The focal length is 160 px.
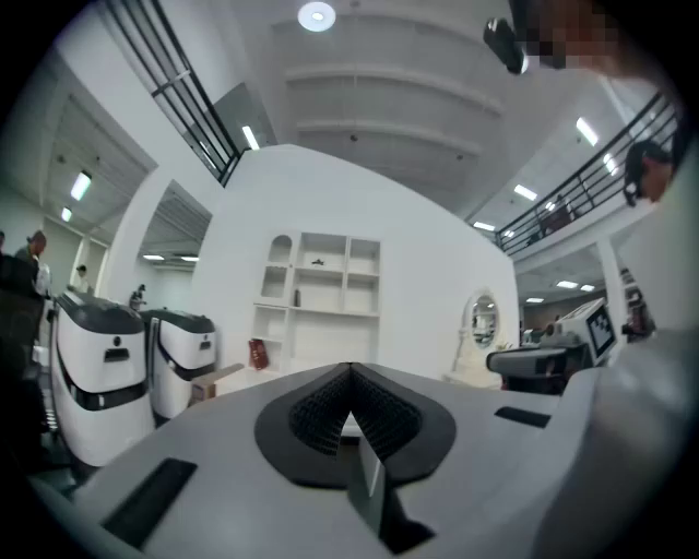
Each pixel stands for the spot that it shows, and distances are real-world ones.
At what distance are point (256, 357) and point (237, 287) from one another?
0.84 metres

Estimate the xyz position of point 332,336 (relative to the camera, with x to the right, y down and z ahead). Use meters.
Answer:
(-0.147, 0.501, 1.425)

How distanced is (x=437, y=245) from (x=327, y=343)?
155.1cm

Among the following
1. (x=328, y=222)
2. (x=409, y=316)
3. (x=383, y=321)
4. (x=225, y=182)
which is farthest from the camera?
(x=225, y=182)

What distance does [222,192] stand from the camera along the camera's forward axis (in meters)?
1.83

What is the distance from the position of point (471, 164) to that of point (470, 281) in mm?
3572

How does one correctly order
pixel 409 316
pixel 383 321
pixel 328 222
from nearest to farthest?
pixel 383 321
pixel 409 316
pixel 328 222

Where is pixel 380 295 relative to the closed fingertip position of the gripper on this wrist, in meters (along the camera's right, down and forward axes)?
(0.237, 0.059, 1.150)

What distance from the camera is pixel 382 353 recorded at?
55.34 inches

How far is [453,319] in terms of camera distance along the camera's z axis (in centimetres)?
149.4

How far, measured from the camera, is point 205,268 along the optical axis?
61.76 inches

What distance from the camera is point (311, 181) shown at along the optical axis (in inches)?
73.58

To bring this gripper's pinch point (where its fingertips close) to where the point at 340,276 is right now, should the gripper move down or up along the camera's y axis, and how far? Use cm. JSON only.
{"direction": "up", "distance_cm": 9.0}

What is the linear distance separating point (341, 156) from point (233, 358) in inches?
188.25

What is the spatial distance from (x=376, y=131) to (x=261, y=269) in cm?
396.4

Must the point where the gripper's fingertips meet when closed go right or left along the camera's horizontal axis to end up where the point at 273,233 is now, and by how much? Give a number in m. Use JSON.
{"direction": "left", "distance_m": 0.662}

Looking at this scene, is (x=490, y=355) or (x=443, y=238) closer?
(x=490, y=355)

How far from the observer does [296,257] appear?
1.28 m

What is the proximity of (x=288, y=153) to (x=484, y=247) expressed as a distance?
9.983ft

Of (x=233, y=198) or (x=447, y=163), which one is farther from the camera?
(x=447, y=163)

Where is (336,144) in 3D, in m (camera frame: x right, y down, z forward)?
(-0.302, -3.420, 3.427)

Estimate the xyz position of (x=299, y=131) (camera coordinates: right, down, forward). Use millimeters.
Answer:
(-1218, -3709, 3160)

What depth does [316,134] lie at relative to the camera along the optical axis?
323.2 centimetres

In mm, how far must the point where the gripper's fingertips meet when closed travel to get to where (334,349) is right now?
1409

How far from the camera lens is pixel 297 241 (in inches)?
51.74

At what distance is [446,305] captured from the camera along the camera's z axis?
5.008 ft

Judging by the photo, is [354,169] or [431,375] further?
[354,169]
